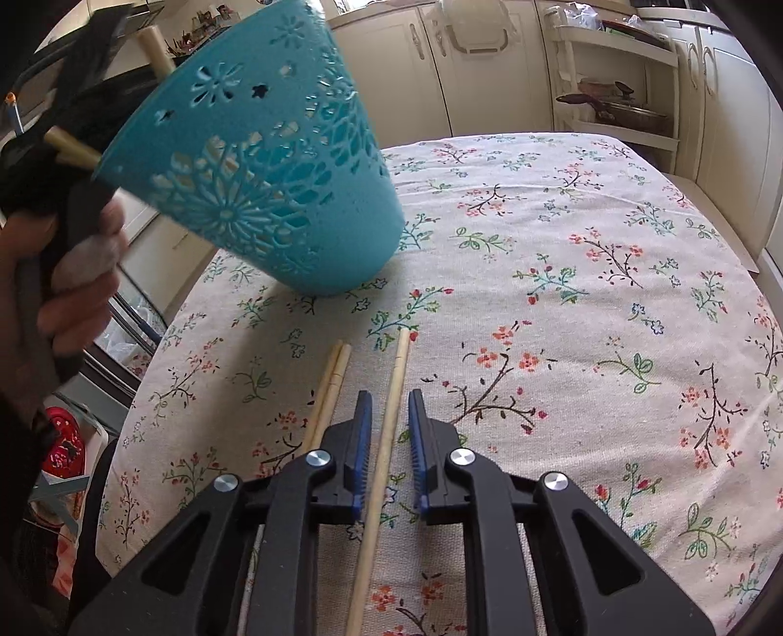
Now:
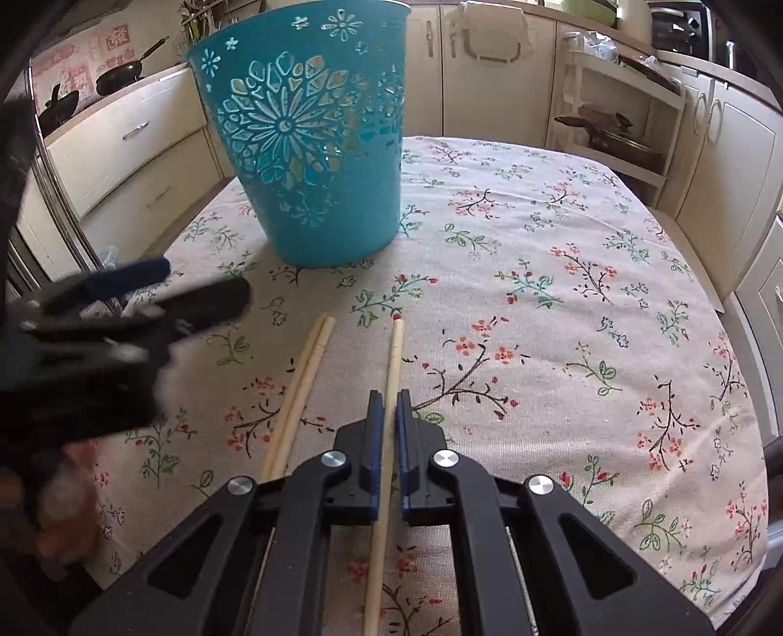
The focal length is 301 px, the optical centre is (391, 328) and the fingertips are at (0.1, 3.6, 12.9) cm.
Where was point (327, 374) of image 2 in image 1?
[346, 403]
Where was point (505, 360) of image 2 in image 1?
[530, 367]
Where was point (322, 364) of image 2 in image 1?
[341, 394]
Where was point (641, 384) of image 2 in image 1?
[681, 373]
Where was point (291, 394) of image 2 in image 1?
[312, 426]
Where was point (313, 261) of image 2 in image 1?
[325, 289]
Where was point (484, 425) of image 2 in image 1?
[510, 442]
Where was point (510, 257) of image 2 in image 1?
[527, 253]
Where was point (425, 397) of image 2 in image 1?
[446, 417]
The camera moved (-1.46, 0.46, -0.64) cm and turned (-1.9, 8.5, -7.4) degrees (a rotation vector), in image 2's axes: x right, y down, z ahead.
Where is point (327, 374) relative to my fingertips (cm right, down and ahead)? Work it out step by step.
In image 1: (346, 403)
Lens distortion: small
With the camera's turn undone = (346, 403) rotated by (1.9, -8.5, 7.4) degrees = (291, 385)
Parallax in x = 291 − 327 = -36 px
Pixels from centre = 291 − 391 = -100 px
Depth = (focal length × move right − pixels from centre × move ahead) / parallax = (301 × (-1.46) − (-100) × (-0.64)) / (-36) = (-439.46 − 64) / (-36) = -503.46 / (-36) = 14.0 cm
Right of the camera = (x − centre x) × depth / focal length = (327 − 391) × 14.0 / 301 = -3.0 cm
Down from the camera = (y − centre y) × depth / focal length = (374 − 328) × 14.0 / 301 = 2.1 cm
From the fingertips = (right, down, depth) − fingertips = (-3.0, 2.1, 14.0) − (0.1, 3.6, 12.9) = (-3.1, -1.5, 1.1) cm
Between the fingers? maybe
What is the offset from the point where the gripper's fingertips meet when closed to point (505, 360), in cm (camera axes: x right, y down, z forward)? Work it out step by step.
In image 1: (530, 367)
Lens distortion: too large to triangulate
Estimated depth ≈ 13.9 cm
Right of the camera ≈ 5.6 cm
Down from the camera ≈ 1.6 cm
From the fingertips = (right, down, depth) − fingertips = (5.6, 1.6, 13.9) − (0.1, 3.6, 12.9) = (5.5, -2.0, 1.0) cm
Between the fingers? no
